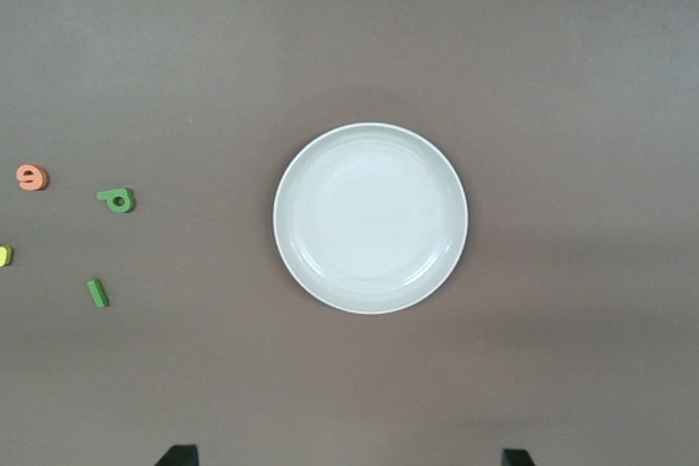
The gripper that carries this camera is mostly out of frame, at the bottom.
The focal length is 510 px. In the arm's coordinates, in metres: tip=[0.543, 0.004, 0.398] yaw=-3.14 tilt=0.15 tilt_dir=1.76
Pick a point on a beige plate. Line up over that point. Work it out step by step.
Beige plate: pixel (371, 217)
Where the gripper would land: (364, 233)
Gap right in the image ~ 0.008 m
Gap up in the image ~ 0.017 m
Image right, in the arm's axes = (cos(yaw), sin(yaw)) = (cos(-3.14), sin(-3.14)) = (-1.000, -0.002)
Image up, in the arm's axes = (-sin(yaw), cos(yaw)) = (0.002, -1.000)
Move = gap right * image right + gap up * image up = 0.008 * (-1.000, -0.002) + 0.017 * (0.002, -1.000) = (-0.008, -0.017) m
Target = tip + move = (0.543, 0.004) + (-0.008, -0.017) = (0.535, -0.013) m
Distance to move = sqrt((-0.008)**2 + (-0.017)**2) = 0.019 m
Lined up already (within 0.02 m)? 0.019 < 0.02, so yes
